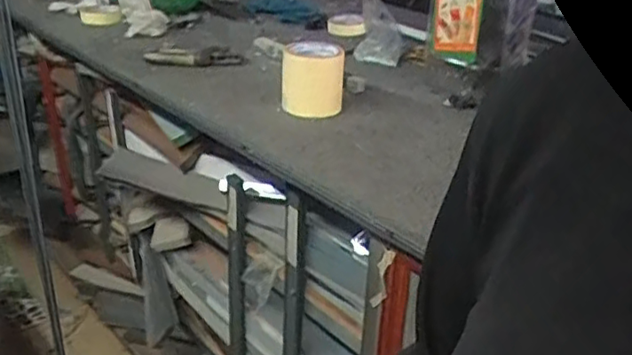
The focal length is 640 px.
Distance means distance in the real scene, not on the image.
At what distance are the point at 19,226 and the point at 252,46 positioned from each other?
4.283ft

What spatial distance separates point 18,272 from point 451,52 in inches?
70.74

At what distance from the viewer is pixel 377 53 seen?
1.24 meters

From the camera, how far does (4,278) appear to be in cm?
219.5

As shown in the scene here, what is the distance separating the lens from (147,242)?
4.295 ft

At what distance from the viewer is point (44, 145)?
165.8 centimetres

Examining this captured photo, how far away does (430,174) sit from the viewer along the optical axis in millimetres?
821

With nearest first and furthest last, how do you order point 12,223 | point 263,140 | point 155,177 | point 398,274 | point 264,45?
point 398,274, point 263,140, point 155,177, point 264,45, point 12,223

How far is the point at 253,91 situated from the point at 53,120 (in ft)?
2.45

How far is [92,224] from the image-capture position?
5.652ft

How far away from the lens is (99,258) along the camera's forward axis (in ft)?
6.27

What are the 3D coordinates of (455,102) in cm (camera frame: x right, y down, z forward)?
(22.3, -12.0, 102.2)

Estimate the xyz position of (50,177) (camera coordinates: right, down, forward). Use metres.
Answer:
(-0.725, 0.001, 1.747)

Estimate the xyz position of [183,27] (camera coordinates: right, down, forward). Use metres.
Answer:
(-0.290, -0.326, 1.398)

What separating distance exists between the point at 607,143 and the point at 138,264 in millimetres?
1271

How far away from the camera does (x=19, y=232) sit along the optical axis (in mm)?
2201

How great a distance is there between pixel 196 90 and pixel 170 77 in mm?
53

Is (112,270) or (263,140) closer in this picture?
(263,140)

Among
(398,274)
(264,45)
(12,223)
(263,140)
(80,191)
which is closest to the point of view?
(398,274)

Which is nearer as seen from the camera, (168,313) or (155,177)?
(155,177)

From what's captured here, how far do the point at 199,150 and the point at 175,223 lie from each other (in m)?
0.21

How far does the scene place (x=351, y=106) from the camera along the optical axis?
1.03 metres

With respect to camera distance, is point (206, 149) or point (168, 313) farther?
point (168, 313)
